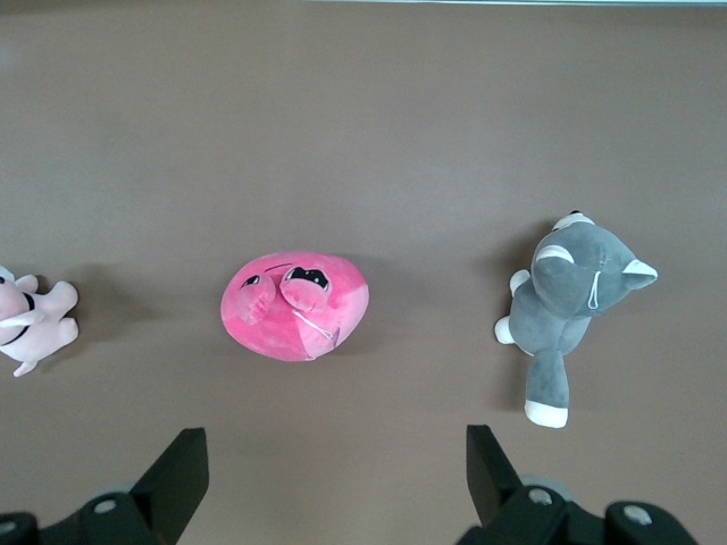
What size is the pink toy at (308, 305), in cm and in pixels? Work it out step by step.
Physical size ≈ 18.2 cm
Opposite edges: (222, 305), (366, 305)
Size in pixels = 366 - 222 = 144 px
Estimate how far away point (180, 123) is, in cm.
63.5
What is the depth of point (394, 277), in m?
0.654
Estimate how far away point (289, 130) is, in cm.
63.5
